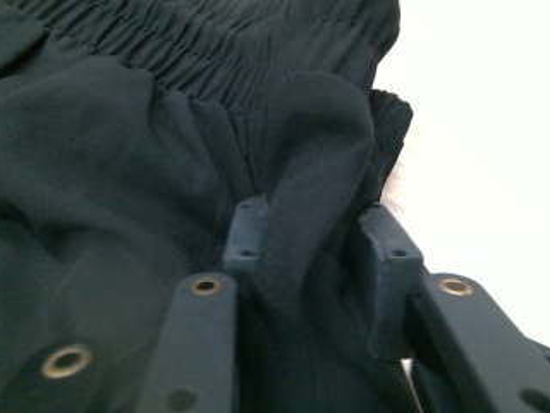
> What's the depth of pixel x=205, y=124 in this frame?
about 14.8 cm
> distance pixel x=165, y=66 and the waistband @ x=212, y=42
about 2.3 cm
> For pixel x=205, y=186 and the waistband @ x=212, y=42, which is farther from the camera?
the waistband @ x=212, y=42
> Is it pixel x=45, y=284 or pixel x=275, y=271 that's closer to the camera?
pixel x=275, y=271
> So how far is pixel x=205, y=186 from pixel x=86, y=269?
about 4.6 cm
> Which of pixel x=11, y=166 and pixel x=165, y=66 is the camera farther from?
pixel x=165, y=66
